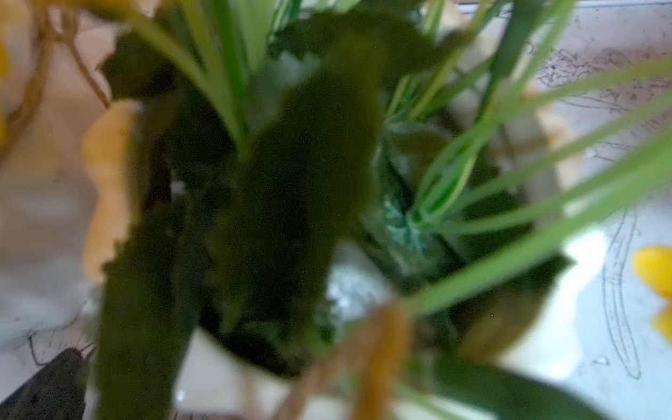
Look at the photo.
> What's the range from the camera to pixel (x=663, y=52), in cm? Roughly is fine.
22
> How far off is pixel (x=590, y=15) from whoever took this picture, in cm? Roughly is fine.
22
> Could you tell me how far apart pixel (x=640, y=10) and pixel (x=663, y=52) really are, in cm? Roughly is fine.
3
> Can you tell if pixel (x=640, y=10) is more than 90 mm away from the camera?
yes
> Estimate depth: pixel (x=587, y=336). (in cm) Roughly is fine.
15
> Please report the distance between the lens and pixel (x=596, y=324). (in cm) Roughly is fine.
15
